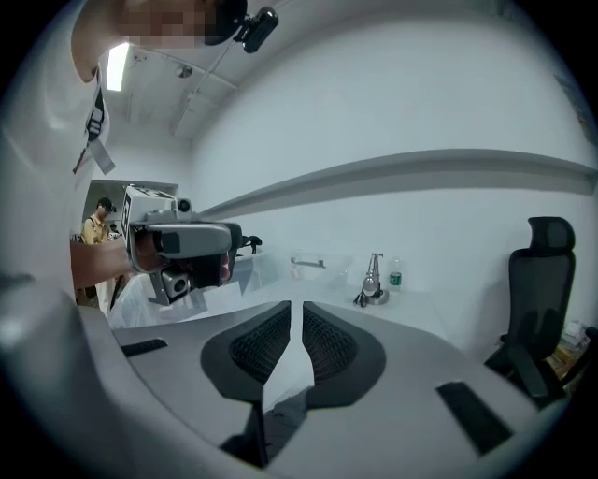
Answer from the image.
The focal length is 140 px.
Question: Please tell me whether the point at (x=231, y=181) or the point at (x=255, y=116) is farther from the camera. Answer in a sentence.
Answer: My answer is the point at (x=231, y=181).

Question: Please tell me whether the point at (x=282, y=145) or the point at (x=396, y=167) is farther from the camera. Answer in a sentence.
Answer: My answer is the point at (x=282, y=145).

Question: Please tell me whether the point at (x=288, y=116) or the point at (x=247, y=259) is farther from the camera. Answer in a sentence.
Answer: My answer is the point at (x=288, y=116).

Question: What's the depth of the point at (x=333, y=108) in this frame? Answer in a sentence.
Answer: I'd say 665 millimetres.

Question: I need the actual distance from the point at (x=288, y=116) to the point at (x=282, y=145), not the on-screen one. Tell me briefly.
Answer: 239 millimetres or so.

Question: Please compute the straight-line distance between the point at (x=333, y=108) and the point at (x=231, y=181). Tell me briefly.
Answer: 1129 millimetres or so.

